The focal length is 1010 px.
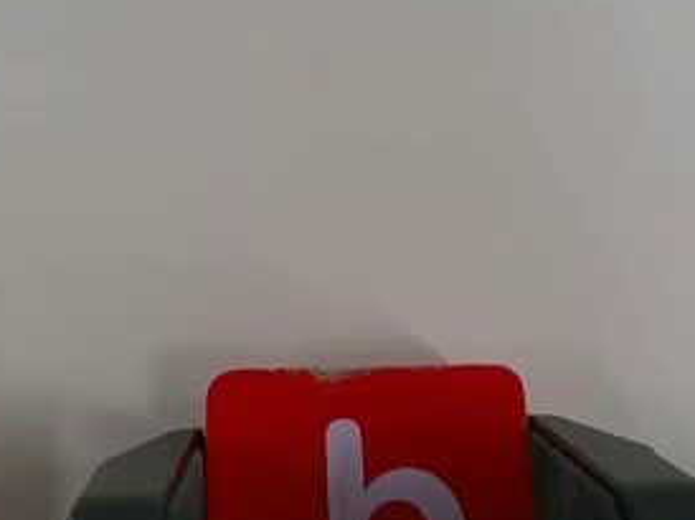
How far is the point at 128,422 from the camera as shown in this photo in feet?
0.357

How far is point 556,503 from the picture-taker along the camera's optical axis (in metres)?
0.088

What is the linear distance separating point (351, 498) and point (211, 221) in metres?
0.041

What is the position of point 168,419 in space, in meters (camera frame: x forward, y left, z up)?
(0.109, 0.020, -0.018)

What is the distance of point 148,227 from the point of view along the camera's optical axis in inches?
4.65

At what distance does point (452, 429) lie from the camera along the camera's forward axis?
9.5 cm

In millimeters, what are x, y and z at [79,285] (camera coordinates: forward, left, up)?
(114, 31, -3)

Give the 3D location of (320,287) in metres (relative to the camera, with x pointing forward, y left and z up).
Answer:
(0.117, 0.003, -0.003)

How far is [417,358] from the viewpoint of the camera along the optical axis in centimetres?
11.5

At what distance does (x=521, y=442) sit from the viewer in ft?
0.312

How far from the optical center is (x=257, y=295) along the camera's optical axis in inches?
4.56

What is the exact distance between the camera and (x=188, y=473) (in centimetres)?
8.7

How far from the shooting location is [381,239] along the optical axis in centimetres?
12.0

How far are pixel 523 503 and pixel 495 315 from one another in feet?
0.096
